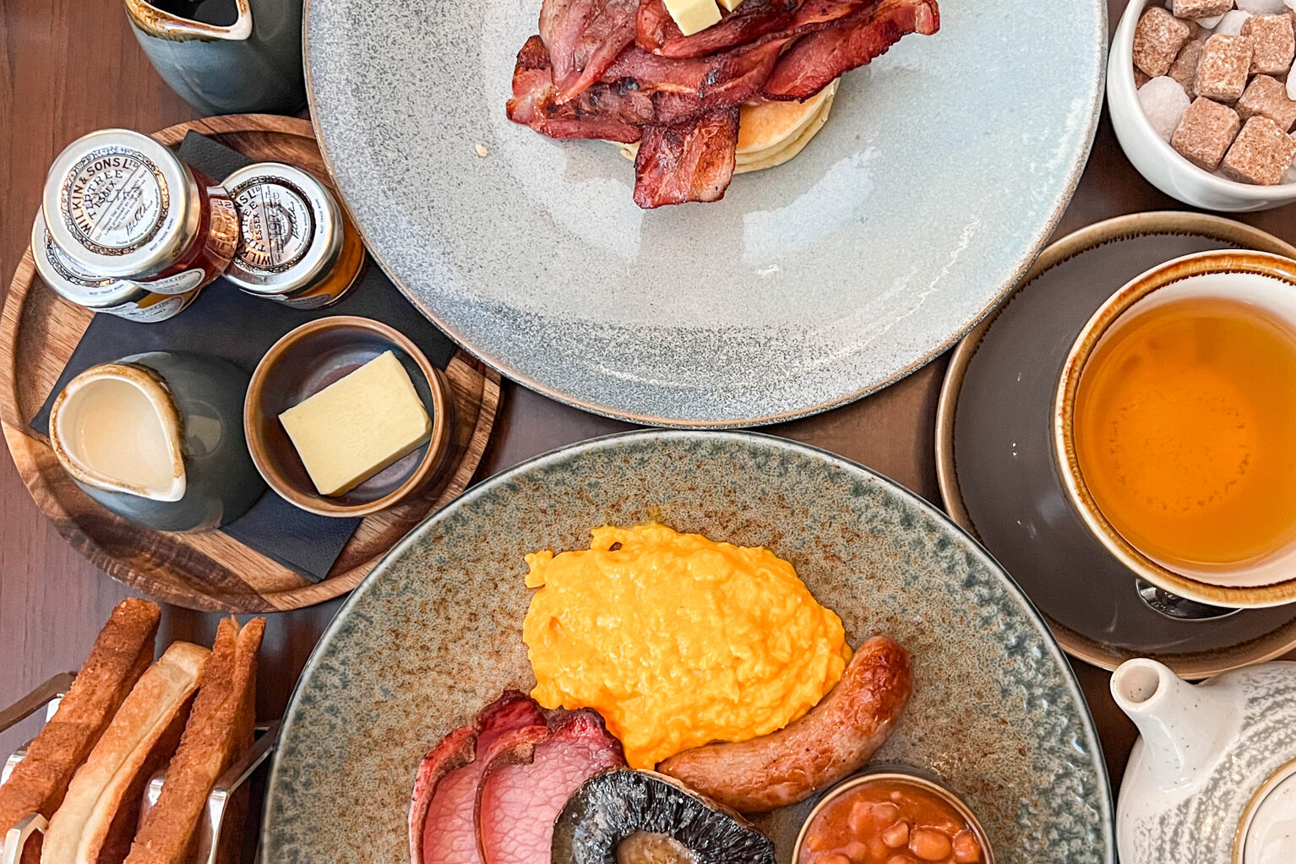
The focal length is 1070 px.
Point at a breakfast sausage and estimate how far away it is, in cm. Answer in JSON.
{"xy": [807, 738], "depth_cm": 35.7}
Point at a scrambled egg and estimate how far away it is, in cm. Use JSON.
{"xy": [677, 638], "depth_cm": 36.3}
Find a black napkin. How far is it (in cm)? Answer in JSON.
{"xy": [245, 348], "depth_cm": 39.8}
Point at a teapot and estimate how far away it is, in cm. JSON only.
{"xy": [1288, 772], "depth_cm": 30.1}
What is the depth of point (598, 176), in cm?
38.3
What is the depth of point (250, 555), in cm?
39.5
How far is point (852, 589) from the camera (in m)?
0.375
